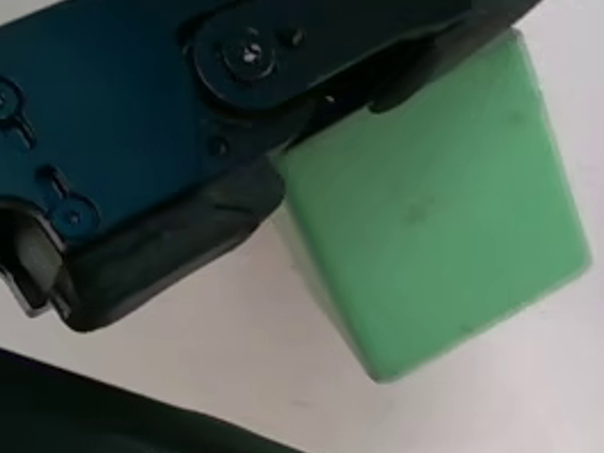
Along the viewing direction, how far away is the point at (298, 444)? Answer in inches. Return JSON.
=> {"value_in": 13.2}
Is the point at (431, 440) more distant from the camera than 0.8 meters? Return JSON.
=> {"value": false}
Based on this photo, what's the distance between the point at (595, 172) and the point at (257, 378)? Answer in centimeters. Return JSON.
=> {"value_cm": 14.5}
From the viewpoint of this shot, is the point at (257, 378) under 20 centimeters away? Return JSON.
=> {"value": false}
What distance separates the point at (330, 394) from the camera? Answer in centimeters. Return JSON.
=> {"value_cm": 33.1}
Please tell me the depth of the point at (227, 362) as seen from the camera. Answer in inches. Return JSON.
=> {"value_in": 12.4}
